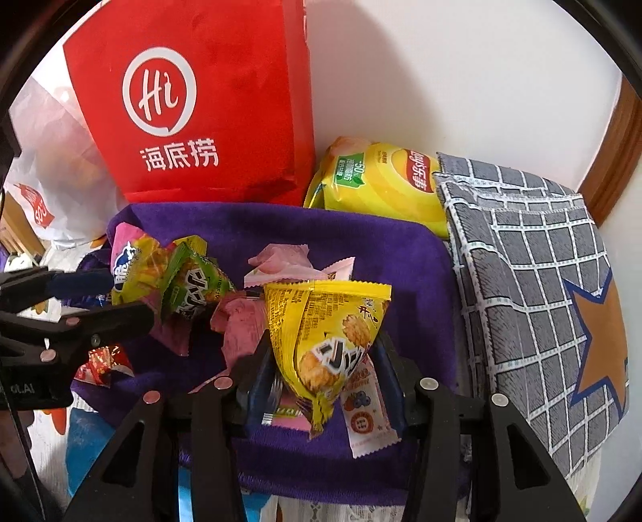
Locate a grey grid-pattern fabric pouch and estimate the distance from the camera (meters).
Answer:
(533, 281), 0.173 meters

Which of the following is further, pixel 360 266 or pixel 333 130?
pixel 333 130

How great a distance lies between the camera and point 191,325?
0.172 m

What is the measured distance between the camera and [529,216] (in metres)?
0.194

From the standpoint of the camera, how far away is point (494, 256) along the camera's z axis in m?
0.151

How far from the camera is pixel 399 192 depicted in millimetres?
215

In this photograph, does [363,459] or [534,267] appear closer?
[363,459]

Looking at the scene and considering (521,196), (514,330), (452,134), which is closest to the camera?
(514,330)

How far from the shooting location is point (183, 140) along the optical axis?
160mm

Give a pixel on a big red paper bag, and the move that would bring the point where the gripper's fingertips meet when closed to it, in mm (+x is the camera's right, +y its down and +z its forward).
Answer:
(200, 104), offset (-93, -161, 5)

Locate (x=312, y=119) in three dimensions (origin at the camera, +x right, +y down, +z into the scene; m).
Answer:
(-0.015, -0.171, 0.238)

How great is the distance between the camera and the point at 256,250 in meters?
0.216

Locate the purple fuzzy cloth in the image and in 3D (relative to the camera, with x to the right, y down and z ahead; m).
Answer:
(401, 257), at (0.062, -0.013, 0.195)

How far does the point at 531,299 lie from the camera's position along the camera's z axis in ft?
0.538

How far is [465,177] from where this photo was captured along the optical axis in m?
0.208

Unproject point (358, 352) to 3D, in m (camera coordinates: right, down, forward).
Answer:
(0.013, 0.031, 0.093)

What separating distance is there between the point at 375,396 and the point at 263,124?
7.46 inches

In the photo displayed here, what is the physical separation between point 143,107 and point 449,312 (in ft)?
0.948

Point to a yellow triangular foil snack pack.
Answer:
[325, 341]

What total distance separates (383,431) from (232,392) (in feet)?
0.273

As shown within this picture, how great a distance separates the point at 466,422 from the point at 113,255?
25.3 centimetres

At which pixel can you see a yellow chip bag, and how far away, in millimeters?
(381, 185), 215 millimeters
